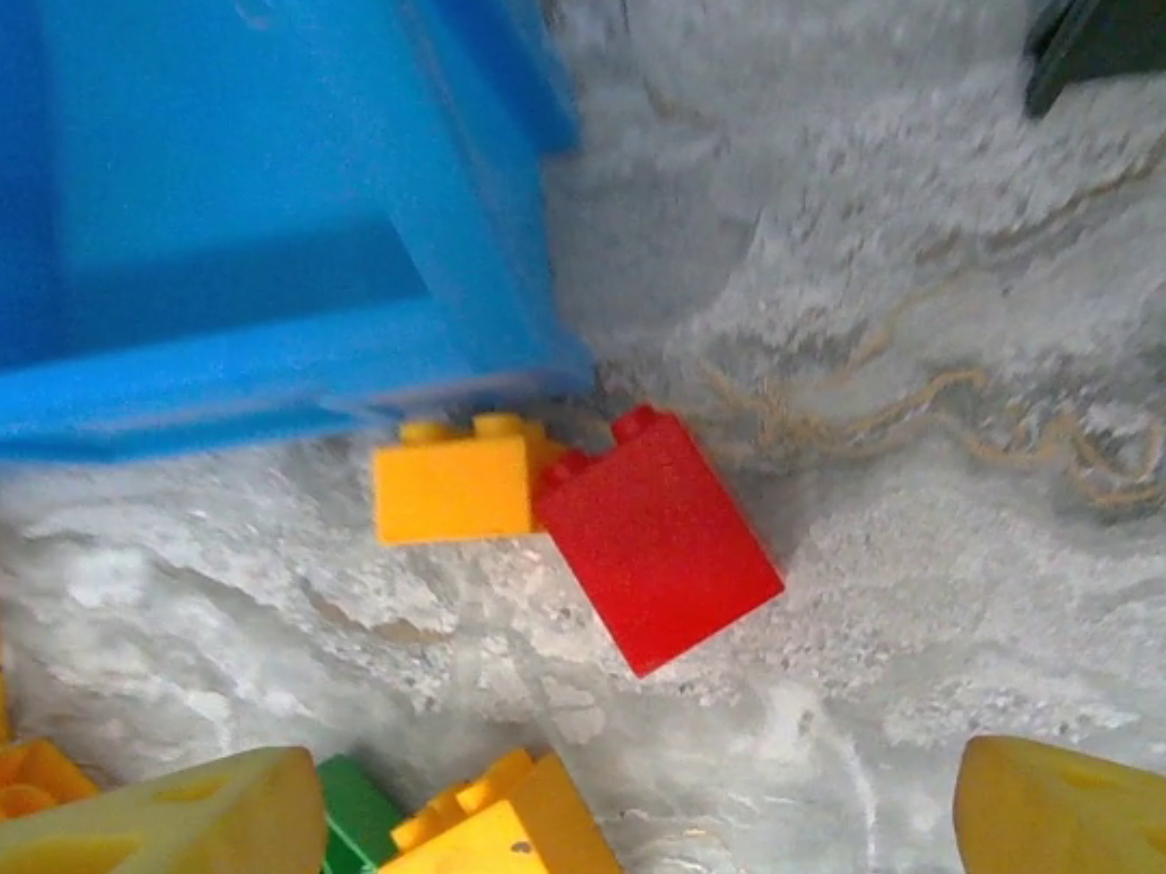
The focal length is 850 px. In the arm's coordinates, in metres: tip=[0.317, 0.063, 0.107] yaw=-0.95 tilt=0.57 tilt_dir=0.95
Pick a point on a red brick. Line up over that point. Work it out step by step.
Red brick: at (655, 536)
Spot straight below the gripper: (724, 668)
Gap right in the image ≈ -0.010 m
Gap up in the image ≈ 0.028 m
Image right, in the arm's axes = (cos(yaw), sin(yaw)) = (cos(-0.95), sin(-0.95)) = (0.582, -0.813)
Image up, in the arm's axes = (-sin(yaw), cos(yaw)) = (0.813, 0.582)
Move = gap right × image right + gap up × image up = -0.010 × (0.582, -0.813) + 0.028 × (0.813, 0.582) = (0.017, 0.024) m
Goal = tip + move = (0.317, 0.063) + (0.017, 0.024) = (0.334, 0.087) m
Length of the move = √(0.017² + 0.024²) = 0.029 m
Lined up before the move (within 0.02 m)? 0.029 ≥ 0.02, so no
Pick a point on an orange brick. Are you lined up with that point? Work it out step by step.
Orange brick: at (458, 484)
Spot straight below the gripper: (724, 668)
Gap right in the image ≈ -0.046 m
Gap up in the image ≈ 0.038 m
Image right, in the arm's axes = (cos(yaw), sin(yaw)) = (cos(-0.95), sin(-0.95)) = (0.582, -0.813)
Image up, in the arm's axes = (-sin(yaw), cos(yaw)) = (0.813, 0.582)
Move = gap right × image right + gap up × image up = -0.046 × (0.582, -0.813) + 0.038 × (0.813, 0.582) = (0.004, 0.060) m
Goal = tip + move = (0.317, 0.063) + (0.004, 0.060) = (0.321, 0.123) m
Length of the move = √(0.004² + 0.060²) = 0.060 m
Lined up (within 0.02 m)? 0.060 ≥ 0.02, so no
